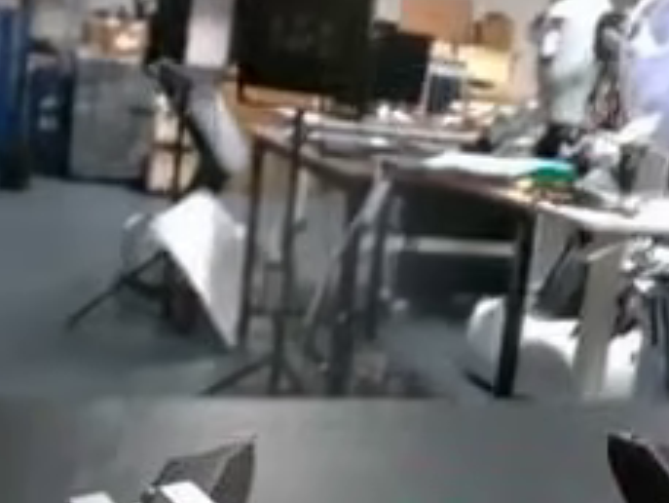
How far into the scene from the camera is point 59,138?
6.358m

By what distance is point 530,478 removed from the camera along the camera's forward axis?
1.990ft

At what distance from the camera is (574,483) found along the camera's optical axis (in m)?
0.603

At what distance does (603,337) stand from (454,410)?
1.277 m

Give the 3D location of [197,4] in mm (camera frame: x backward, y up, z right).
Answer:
(-2990, 758, -417)

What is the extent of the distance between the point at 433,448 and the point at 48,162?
602.2cm

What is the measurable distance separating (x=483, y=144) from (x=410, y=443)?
2.759m

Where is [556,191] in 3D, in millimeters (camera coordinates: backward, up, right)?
(-1964, 123, 460)

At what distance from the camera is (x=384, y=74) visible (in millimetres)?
4128

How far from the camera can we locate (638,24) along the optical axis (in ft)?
5.729

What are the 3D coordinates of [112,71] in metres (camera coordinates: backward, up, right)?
(-5.860, 1.075, -1.320)

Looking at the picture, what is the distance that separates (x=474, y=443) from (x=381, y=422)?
0.066 meters

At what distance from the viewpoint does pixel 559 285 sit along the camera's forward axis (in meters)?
3.249

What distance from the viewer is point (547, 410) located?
727mm

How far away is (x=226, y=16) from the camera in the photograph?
306.0cm

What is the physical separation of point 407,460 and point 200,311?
2982mm

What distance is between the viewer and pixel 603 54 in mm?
2878

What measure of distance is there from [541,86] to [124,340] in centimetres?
159.2
